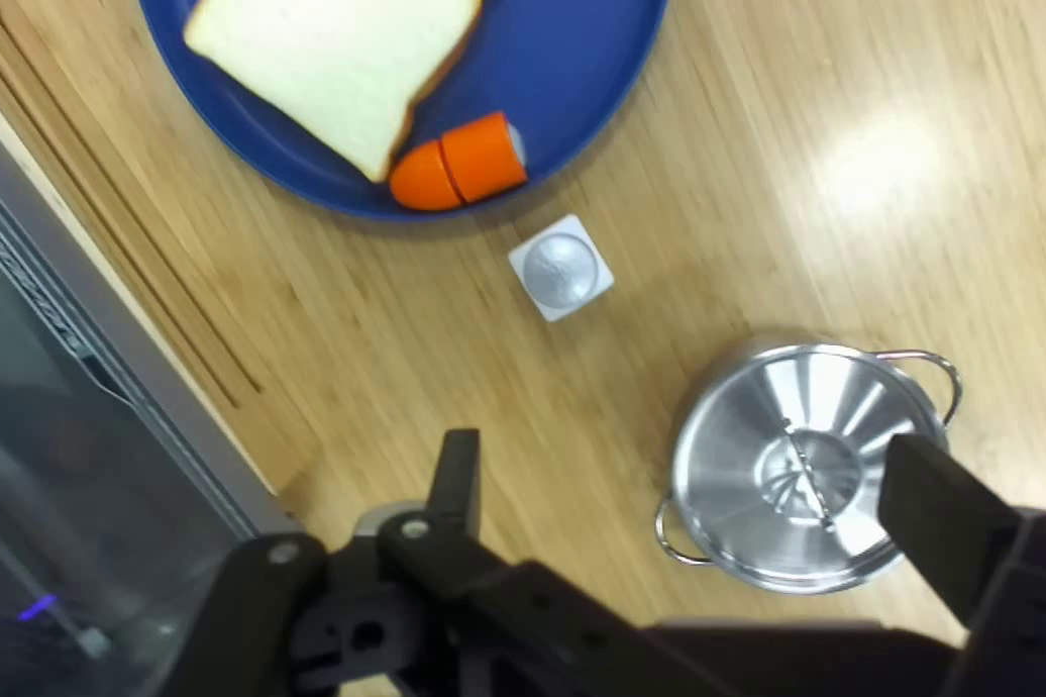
Q1. If a cloth were dragged sideways across the view toward the left, which would be the final one it met, the white shaker or the lid?
[a] the lid
[b] the white shaker
A1. b

Q2. If the white shaker and the lid were packed in a box in reverse order from how the photo shows them, which side would the lid be on, left or right?
[a] right
[b] left
A2. b

Q3. Treated as a south-up map, would the white shaker lie to the north of the lid?
[a] no
[b] yes
A3. a

